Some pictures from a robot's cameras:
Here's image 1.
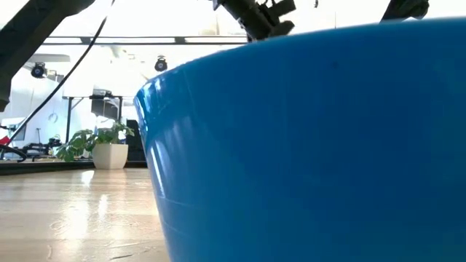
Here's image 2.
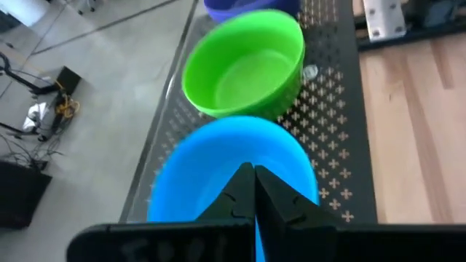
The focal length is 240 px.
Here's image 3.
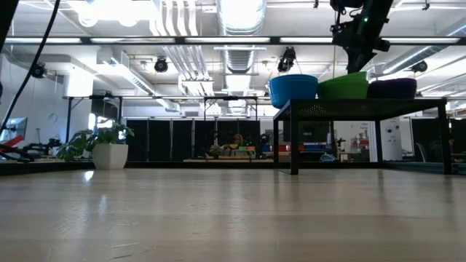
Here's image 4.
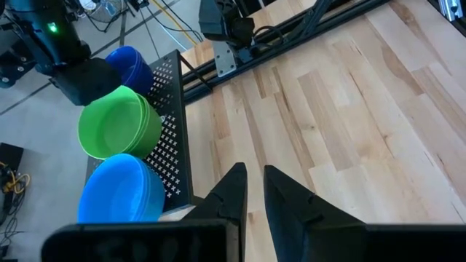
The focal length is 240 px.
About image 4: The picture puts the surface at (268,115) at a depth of 1.6 feet.
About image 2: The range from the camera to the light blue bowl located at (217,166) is 0.7 feet.
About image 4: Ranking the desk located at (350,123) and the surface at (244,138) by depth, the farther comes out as the surface at (244,138).
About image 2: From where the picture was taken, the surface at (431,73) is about 1.1 feet away.
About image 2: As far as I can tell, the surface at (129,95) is 7.5 feet from the camera.
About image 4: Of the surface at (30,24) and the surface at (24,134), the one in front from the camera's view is the surface at (30,24).
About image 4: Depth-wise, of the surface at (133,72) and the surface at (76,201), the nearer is the surface at (133,72).
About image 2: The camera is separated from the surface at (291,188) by 0.3 feet.
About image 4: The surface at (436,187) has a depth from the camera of 1.1 feet.
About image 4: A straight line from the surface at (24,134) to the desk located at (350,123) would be 12.5 feet long.
